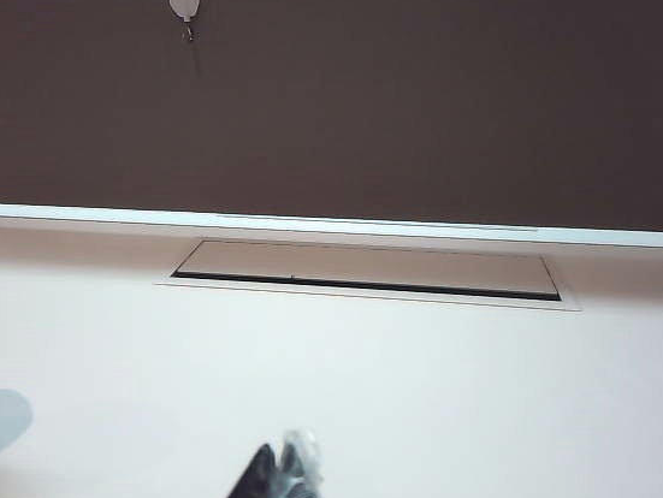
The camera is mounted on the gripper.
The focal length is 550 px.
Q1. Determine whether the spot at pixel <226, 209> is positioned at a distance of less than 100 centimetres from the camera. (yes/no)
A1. Yes.

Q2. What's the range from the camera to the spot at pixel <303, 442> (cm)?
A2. 33.5 centimetres.

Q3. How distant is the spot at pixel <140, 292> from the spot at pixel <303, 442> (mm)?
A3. 249 millimetres.

